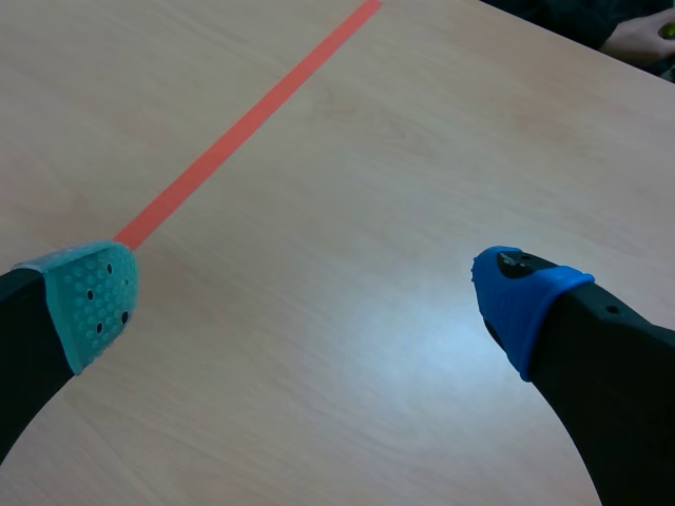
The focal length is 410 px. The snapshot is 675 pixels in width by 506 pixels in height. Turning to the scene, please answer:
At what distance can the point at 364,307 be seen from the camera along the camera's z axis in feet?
1.042

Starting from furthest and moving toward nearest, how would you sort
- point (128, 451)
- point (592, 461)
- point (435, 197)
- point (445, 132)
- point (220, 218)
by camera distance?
point (445, 132)
point (435, 197)
point (220, 218)
point (128, 451)
point (592, 461)

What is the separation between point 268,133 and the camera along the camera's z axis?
15.38 inches

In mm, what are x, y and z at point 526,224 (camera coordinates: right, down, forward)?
(167, -25, 376)

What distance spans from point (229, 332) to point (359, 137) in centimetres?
22.2

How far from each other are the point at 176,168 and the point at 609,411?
360mm

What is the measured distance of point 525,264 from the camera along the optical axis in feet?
0.301

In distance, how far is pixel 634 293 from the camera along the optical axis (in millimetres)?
358

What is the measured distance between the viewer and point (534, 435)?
0.286 meters

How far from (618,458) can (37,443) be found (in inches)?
11.97

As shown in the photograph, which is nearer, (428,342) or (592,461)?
(592,461)

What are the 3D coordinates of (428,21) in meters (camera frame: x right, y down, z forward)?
(0.106, -0.288, 0.513)

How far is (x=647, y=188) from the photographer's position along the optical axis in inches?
16.56

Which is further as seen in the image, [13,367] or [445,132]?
[445,132]

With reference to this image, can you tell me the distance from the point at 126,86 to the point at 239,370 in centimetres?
30.1

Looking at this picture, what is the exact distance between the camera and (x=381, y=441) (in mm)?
273

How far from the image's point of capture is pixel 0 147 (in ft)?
1.127

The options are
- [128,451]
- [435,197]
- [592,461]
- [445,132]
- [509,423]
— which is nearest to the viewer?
[592,461]

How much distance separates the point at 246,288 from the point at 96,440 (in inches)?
5.27

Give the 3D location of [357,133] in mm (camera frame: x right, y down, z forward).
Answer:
(13, -115, 404)

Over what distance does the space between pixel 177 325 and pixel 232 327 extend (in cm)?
3.8

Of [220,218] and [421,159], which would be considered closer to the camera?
[220,218]

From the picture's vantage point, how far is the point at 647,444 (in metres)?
0.063
